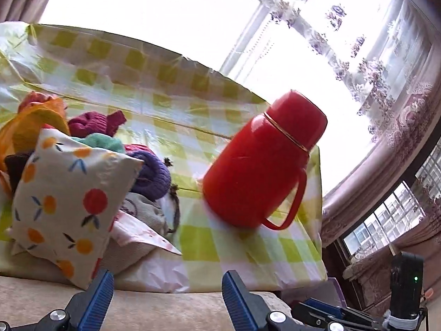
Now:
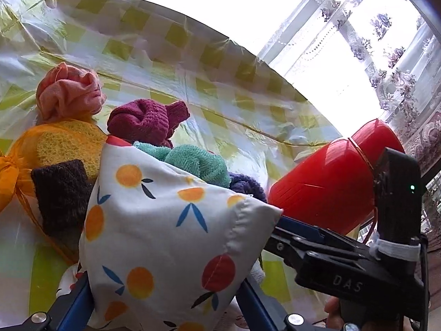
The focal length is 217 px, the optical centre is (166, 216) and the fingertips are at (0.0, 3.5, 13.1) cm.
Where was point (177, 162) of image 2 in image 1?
[87, 142]
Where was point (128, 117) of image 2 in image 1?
[76, 124]
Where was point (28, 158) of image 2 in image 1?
[4, 150]
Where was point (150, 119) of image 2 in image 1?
[90, 124]
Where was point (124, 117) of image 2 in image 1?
[74, 125]
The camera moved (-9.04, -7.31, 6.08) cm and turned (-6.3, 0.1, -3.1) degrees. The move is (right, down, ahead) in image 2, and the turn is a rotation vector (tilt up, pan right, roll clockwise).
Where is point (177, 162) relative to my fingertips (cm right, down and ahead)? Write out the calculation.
Match in image 1: (87, 142)
Lens distortion: too large to triangulate
Estimated depth ~ 14.4 cm
Right of the camera = (x - centre x) * depth / focal length = (177 - 166) * 14.4 / 217 = 0.7 cm
Down from the camera = (y - centre y) * depth / focal length = (162 - 216) * 14.4 / 217 = -3.6 cm
From the fingertips = (right, down, depth) - fingertips = (0.7, -3.6, 14.4) - (0.0, 3.5, 13.1) = (0.7, -7.1, 1.3) cm
Between the fingers? no
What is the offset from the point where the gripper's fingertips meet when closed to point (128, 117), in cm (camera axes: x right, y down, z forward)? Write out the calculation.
Match in image 1: (76, 124)
Lens distortion: too large to triangulate
Estimated depth ~ 21.3 cm
Right of the camera ~ -4.1 cm
Down from the camera ~ -10.7 cm
From the fingertips = (right, down, depth) - fingertips = (-4.1, -10.7, 21.3) - (0.0, 3.5, 13.1) = (-4.1, -14.2, 8.2) cm
Between the fingers? no
